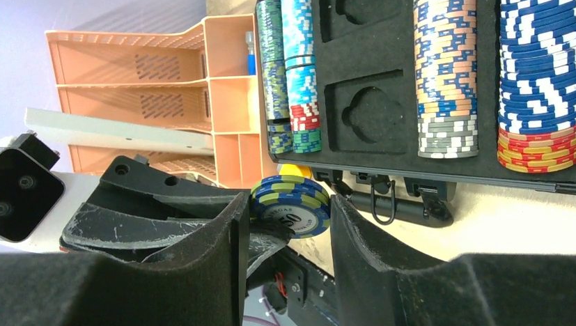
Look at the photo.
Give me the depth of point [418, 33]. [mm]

201 mm

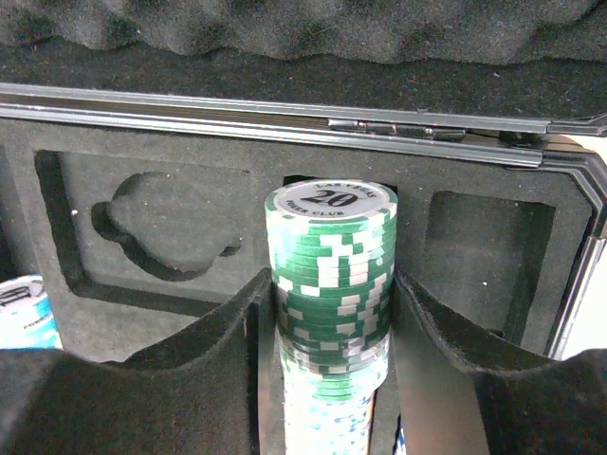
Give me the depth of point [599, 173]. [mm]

117 mm

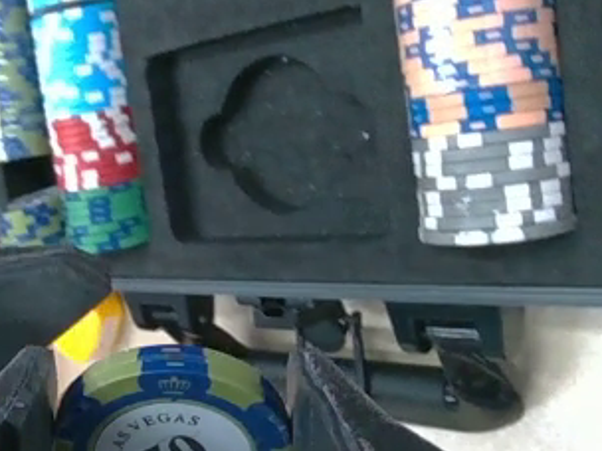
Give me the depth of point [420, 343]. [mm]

260 mm

